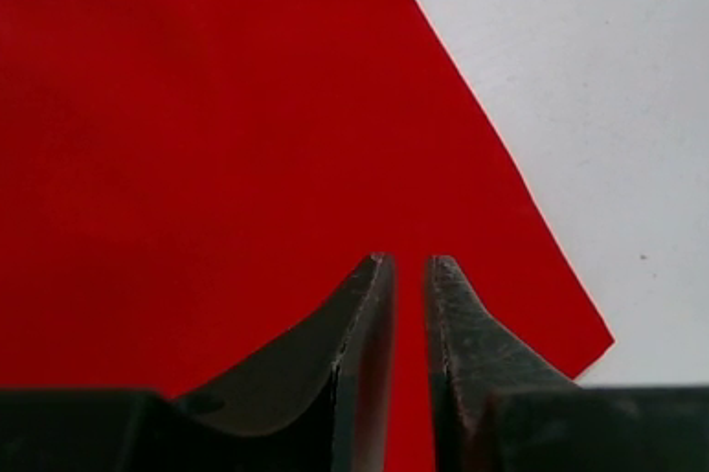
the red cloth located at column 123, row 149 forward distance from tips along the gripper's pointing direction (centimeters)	10.0
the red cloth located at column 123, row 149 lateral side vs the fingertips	left
